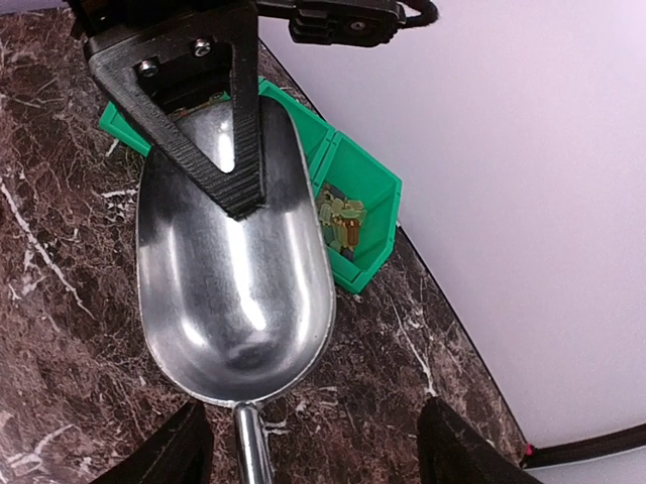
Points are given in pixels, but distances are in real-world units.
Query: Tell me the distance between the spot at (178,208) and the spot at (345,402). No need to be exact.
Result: About 32 cm apart.
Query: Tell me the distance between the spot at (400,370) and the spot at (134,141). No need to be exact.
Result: About 42 cm apart.
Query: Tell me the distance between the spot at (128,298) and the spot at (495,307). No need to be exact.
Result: About 53 cm apart.
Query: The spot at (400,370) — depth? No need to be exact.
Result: Around 42 cm.
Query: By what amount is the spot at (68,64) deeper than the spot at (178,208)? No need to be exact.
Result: Just about 23 cm.
